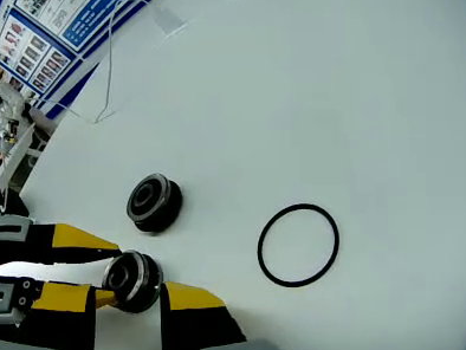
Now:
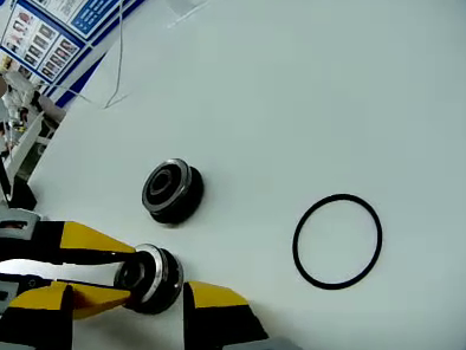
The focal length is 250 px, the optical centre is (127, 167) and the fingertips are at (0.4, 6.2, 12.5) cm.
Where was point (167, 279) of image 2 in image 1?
[147, 281]
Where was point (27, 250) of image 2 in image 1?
[21, 252]
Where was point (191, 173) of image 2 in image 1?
[170, 186]
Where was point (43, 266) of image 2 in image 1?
[35, 268]
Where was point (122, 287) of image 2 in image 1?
[108, 288]
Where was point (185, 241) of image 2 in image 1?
[165, 248]
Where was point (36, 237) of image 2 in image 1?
[29, 239]
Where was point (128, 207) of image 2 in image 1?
[115, 217]
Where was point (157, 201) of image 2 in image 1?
[140, 212]
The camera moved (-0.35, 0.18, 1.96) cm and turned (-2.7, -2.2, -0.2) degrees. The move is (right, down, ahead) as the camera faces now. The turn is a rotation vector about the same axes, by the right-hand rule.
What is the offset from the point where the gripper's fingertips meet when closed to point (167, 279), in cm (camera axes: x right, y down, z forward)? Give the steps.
In image 1: (147, 281)
Lens distortion: large, but it has little effect on this depth
Corrected for the turn = (147, 281) rotated by (2.7, 2.2, 0.2) degrees = (156, 268)
Parallax in x = 156 - 167 = -11 px
Pixels from centre = 156 - 127 = 29 px
Depth = (focal length * move right - pixels from centre * move ahead) / parallax = (250 * (-0.35) - 29 * 1.96) / (-11) = (-87.5 - 56.84) / (-11) = -144.34 / (-11) = 13.1 cm
Right of the camera ~ 2.2 cm
Down from the camera ~ 6.4 cm
Offset = (right, down, depth) - fingertips = (2.2, 6.4, 13.1) - (0.4, 6.2, 12.5) = (1.8, 0.2, 0.6) cm
Is that point where the fingertips would close? maybe
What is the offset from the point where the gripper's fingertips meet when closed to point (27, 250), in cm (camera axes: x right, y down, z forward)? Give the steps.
In image 1: (21, 252)
Lens distortion: too large to triangulate
Depth ~ 15.1 cm
Right of the camera ~ -6.7 cm
Down from the camera ~ 5.5 cm
Offset = (right, down, depth) - fingertips = (-6.7, 5.5, 15.1) - (0.4, 6.2, 12.5) = (-7.1, -0.7, 2.6) cm
Is that point where the fingertips would close? no
